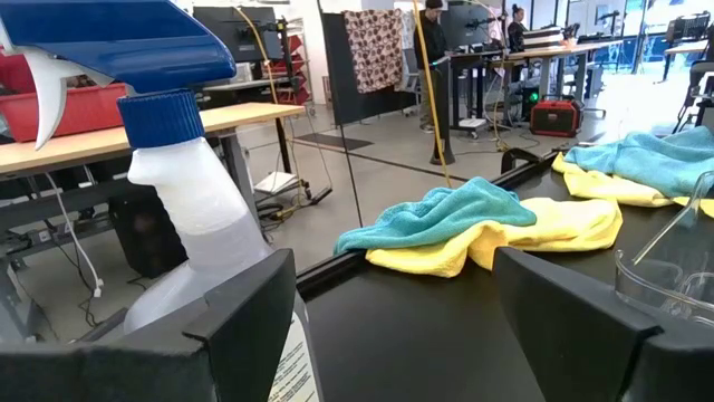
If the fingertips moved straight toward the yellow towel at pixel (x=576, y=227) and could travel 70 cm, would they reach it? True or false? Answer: true
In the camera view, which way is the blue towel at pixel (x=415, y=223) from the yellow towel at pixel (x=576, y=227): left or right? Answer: left
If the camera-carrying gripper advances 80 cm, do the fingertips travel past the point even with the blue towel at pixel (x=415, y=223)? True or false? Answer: true
